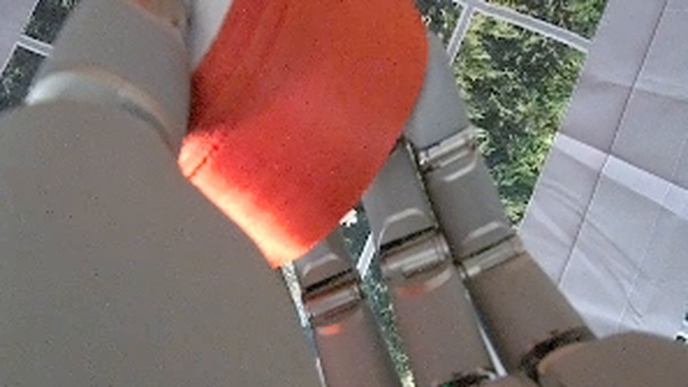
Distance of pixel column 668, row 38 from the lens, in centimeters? Approximately 53.1cm
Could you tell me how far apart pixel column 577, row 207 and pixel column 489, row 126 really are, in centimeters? Approximately 10.4cm
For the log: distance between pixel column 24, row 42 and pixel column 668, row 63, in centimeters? Approximately 65.6cm
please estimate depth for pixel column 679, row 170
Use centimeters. Approximately 49.4cm
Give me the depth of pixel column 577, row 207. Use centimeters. Approximately 48.8cm
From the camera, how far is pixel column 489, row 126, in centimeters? Approximately 51.1cm
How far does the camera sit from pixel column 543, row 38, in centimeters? Approximately 53.4cm
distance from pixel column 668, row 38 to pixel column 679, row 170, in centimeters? Approximately 11.7cm
